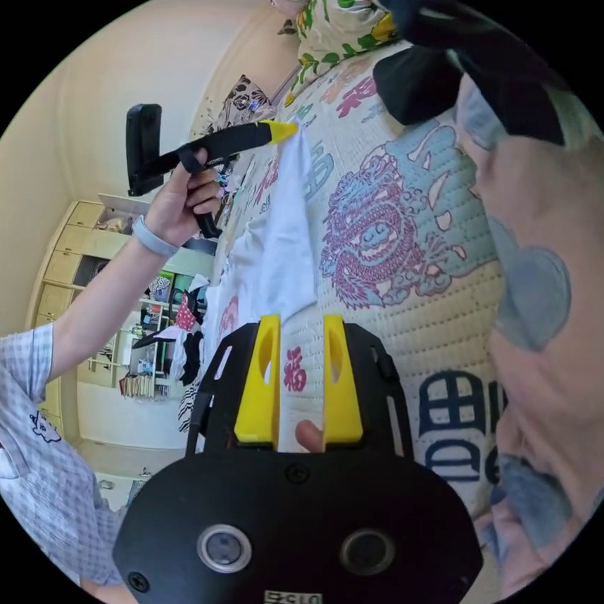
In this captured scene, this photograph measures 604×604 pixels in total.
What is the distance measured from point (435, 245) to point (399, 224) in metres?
0.039

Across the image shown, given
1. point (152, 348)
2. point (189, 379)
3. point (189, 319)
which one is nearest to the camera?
point (189, 379)

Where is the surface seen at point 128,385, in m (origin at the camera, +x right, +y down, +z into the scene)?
(-2.245, 1.012, 1.807)

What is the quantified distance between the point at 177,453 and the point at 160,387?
111.2 centimetres

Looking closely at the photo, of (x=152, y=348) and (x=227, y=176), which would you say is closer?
(x=227, y=176)

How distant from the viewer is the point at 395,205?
0.153 m

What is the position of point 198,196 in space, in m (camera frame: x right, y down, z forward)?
(-0.139, -0.148, 0.232)

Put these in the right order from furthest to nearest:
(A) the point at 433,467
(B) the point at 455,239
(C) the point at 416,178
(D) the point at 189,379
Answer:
(D) the point at 189,379 → (C) the point at 416,178 → (B) the point at 455,239 → (A) the point at 433,467

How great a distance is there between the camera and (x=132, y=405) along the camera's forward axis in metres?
2.026

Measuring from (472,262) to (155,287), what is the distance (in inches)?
123.78

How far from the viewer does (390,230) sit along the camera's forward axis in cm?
15.5

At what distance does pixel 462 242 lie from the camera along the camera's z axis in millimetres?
102

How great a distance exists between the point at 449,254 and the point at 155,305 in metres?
3.035

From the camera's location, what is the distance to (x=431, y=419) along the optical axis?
0.093 metres

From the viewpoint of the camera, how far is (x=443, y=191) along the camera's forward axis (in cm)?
11.6

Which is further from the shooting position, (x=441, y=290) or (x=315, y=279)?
(x=315, y=279)

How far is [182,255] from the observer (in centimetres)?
261.9

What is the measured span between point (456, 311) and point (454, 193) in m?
0.087

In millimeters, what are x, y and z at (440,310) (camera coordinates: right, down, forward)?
(88, 3, 109)

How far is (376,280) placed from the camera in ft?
0.512

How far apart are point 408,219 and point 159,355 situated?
2980 millimetres

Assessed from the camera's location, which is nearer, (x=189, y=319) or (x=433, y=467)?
(x=433, y=467)

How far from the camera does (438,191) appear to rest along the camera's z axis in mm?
119
